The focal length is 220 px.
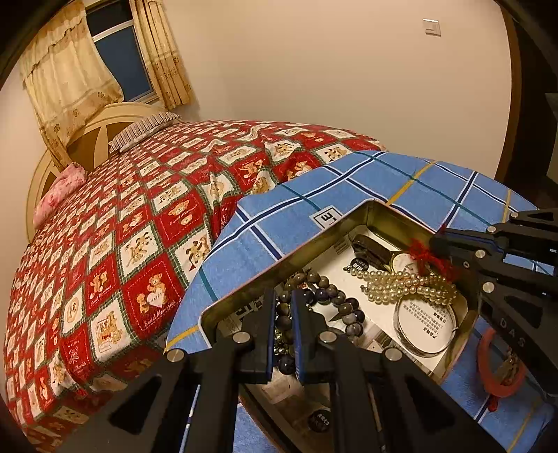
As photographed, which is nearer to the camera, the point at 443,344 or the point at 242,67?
the point at 443,344

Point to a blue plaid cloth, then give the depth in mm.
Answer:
(349, 188), 282 mm

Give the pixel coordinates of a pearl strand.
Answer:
(408, 284)

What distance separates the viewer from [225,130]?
0.719 m

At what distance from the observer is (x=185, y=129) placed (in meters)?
0.995

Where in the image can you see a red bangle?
(502, 369)

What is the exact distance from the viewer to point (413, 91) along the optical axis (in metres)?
0.791

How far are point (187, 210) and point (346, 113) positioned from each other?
134.0 centimetres

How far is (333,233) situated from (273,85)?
5.883 feet

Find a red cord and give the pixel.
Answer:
[424,256]

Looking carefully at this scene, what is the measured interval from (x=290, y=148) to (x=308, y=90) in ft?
4.157

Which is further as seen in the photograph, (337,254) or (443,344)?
(337,254)

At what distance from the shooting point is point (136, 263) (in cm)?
27.5

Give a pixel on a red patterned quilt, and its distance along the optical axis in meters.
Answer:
[140,216], 0.359 meters

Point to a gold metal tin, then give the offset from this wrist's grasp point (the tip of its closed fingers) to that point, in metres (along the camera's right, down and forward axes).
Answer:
[378,209], offset (0.101, -0.066, 0.073)

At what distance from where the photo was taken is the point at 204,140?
670 millimetres

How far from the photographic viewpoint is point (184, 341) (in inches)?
6.80

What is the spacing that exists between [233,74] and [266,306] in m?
2.317

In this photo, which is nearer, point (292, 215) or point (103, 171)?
point (292, 215)

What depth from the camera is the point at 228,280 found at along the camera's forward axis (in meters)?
0.213

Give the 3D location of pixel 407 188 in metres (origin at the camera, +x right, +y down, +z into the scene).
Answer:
(0.181, -0.074, 0.262)

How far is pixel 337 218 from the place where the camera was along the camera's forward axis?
0.250m

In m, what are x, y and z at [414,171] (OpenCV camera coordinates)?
(0.211, -0.108, 0.279)
